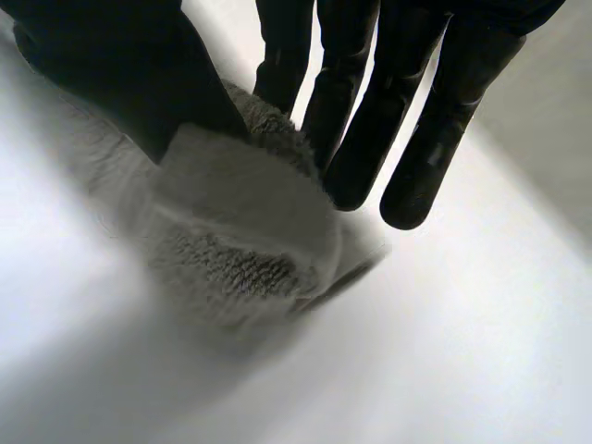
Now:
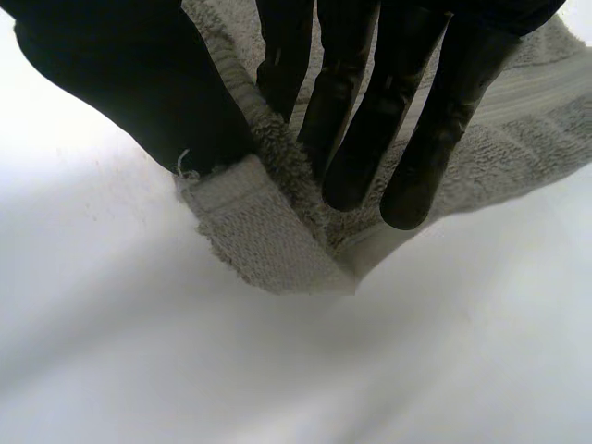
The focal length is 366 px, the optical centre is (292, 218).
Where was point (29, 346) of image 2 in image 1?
out of view
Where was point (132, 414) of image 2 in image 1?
out of view
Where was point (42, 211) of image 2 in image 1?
out of view
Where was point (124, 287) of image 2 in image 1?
out of view
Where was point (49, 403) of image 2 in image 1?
out of view
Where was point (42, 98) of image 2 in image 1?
out of view
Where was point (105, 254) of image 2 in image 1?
out of view
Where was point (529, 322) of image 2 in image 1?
out of view
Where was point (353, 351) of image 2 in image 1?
out of view
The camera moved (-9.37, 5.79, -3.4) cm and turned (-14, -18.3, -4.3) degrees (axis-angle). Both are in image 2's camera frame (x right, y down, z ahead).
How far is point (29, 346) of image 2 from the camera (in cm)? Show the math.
Match in image 1: out of view, so can't triangulate
Depth: about 18.7 cm
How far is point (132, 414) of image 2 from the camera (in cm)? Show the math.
Match in image 1: out of view, so can't triangulate
Depth: about 18.8 cm
